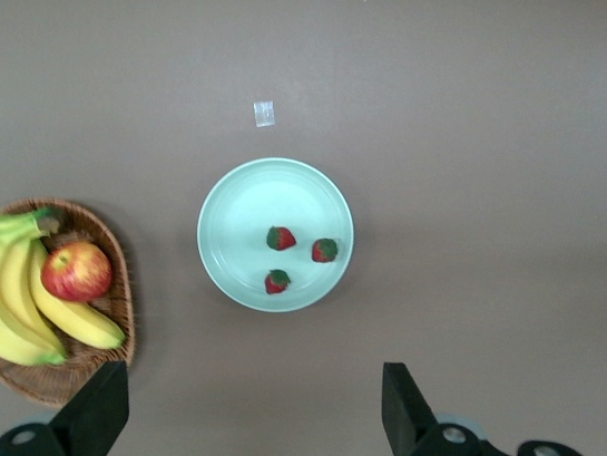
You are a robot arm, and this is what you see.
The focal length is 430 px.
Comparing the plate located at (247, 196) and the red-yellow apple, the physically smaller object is the red-yellow apple.
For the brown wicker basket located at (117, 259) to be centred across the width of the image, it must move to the right.
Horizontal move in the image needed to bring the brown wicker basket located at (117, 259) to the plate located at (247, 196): right.
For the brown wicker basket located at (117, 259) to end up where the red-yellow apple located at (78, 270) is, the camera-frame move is 3.2 cm left, 0.9 cm down and 3.8 cm back.
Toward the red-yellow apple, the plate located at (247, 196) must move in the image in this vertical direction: down.
